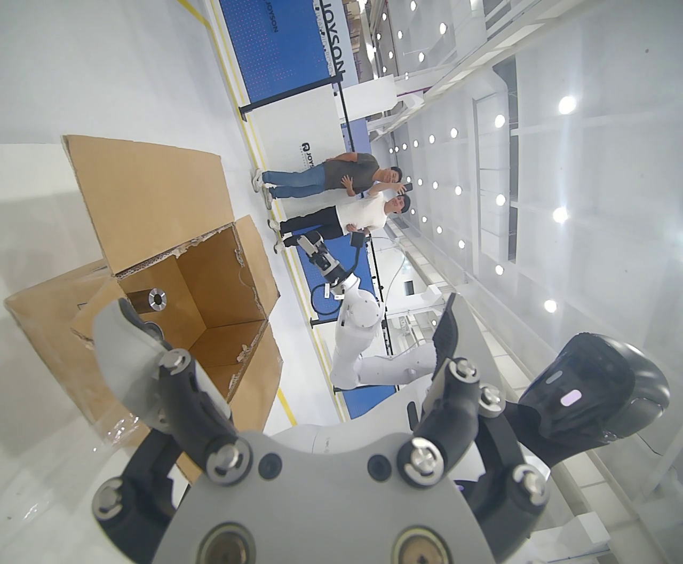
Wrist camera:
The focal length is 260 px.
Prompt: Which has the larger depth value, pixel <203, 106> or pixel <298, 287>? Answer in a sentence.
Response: Pixel <298, 287> sits farther back.

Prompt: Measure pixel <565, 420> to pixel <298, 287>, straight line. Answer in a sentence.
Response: I get 3.31 meters.

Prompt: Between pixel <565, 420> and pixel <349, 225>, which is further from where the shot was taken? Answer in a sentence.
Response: Pixel <349, 225> is farther.

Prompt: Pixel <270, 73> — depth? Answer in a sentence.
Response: Pixel <270, 73> sits about 2.51 meters away.

